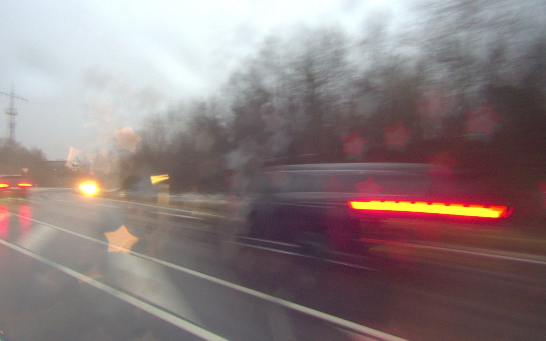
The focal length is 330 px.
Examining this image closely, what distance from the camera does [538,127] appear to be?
12.4 meters

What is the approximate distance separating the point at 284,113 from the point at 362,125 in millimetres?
5499

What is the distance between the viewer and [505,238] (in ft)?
11.8

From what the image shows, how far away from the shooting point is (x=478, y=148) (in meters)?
12.2

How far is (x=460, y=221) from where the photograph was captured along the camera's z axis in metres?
3.84

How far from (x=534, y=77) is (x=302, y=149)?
9.88m

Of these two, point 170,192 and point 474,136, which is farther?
point 170,192

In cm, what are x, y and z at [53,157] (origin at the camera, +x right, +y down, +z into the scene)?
(-2961, -169, 4330)

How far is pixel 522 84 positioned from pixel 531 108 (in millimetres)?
1225

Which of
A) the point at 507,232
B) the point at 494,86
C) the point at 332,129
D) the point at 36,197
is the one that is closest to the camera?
the point at 507,232

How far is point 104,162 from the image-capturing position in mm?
44107

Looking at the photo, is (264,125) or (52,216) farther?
(264,125)

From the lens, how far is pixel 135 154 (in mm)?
36027

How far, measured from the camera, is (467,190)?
3.87 m

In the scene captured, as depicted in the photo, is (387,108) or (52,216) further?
(387,108)

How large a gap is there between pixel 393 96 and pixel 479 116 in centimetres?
320

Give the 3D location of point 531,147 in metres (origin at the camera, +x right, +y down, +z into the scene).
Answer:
(9.31, -0.83, 12.41)

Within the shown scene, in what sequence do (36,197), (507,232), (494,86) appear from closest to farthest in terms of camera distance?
(507,232)
(494,86)
(36,197)

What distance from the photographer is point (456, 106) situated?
12024 millimetres

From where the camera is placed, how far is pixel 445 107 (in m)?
13.8

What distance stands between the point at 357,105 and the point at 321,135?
2.74 m

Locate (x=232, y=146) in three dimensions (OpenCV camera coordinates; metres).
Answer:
(-2.59, -1.50, 20.87)

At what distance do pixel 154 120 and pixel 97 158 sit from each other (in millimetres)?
17632
